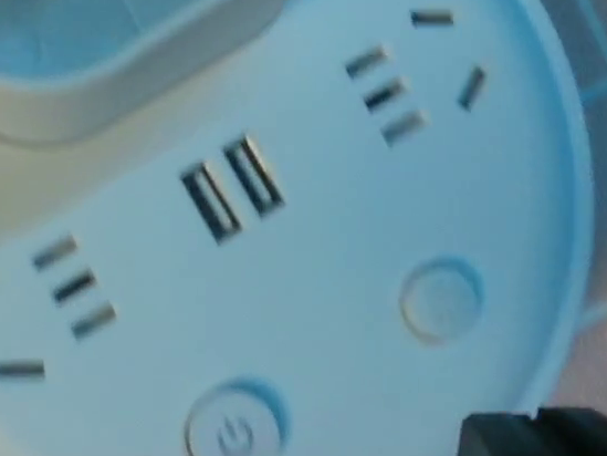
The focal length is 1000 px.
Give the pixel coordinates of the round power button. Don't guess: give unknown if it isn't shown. column 236, row 434
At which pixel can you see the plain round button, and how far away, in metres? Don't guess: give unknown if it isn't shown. column 440, row 299, 0.176 metres
